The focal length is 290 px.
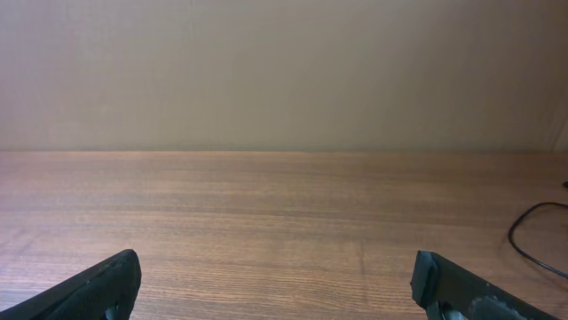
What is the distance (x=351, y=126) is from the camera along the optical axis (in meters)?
0.620

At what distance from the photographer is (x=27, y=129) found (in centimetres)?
68.7

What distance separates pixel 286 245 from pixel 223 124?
35.7 centimetres

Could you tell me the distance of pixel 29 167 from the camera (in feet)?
2.021

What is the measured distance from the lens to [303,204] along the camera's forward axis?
1.487 feet

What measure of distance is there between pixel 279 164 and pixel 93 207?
331mm

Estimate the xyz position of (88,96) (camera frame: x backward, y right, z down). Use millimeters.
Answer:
(-640, -432, -141)

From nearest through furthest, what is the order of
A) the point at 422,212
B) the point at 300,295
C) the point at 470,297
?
the point at 470,297 < the point at 300,295 < the point at 422,212

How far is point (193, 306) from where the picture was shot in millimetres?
295

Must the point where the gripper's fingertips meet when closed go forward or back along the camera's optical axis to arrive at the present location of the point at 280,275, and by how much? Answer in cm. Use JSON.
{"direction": "forward", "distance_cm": 23.3}

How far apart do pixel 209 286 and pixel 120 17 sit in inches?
21.30

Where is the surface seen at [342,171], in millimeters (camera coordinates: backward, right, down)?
(-546, 116, 22)

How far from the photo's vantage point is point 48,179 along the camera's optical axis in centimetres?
56.1

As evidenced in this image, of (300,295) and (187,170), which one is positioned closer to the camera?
(300,295)

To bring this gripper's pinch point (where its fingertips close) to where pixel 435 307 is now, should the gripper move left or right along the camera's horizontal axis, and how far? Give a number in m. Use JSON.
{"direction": "right", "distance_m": 0.046}

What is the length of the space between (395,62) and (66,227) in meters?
0.626

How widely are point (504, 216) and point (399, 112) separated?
0.271 m

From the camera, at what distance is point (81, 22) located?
572 millimetres

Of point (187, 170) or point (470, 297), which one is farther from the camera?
point (187, 170)

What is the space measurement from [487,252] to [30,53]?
0.894 metres

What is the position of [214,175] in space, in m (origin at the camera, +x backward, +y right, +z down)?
(-0.550, -0.127, 0.031)

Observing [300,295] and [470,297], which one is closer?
[470,297]

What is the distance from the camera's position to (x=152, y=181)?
21.16 inches

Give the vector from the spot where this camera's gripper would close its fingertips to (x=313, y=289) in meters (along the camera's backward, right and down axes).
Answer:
(-0.214, 0.035, 0.105)

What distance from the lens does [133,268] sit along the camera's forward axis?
0.090 metres

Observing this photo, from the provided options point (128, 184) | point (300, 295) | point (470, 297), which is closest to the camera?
point (470, 297)

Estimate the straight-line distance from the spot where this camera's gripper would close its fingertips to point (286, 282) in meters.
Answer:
0.246
